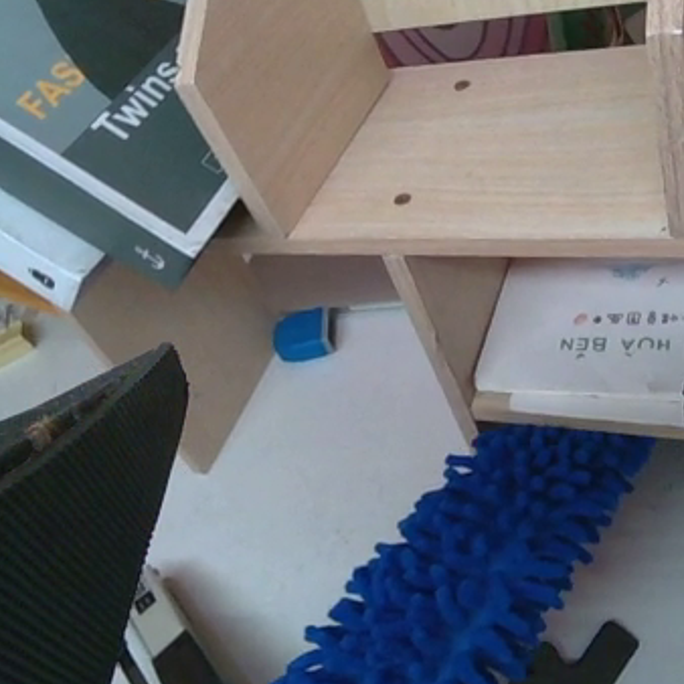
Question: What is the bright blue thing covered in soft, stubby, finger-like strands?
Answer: It looks like a microfiber duster.

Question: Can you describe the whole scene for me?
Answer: A light wooden desktop shelf stands on a white surface, with books stacked at the upper left and a white book with Chinese characters in a compartment on the right. A fluffy blue duster is at the bottom, and a small blue and white object sits under the shelf. A dark, ridged gripper finger comes in from the left.

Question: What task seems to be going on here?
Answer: It looks like a desk and its small wooden shelf are being dusted.

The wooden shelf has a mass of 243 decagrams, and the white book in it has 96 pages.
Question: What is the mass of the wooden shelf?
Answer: The wooden shelf has a mass of 243 decagrams.

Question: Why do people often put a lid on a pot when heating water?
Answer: A lid traps heat and steam, so the water boils faster and uses less energy.

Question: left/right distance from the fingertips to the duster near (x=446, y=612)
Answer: Right: 3 millimetres.

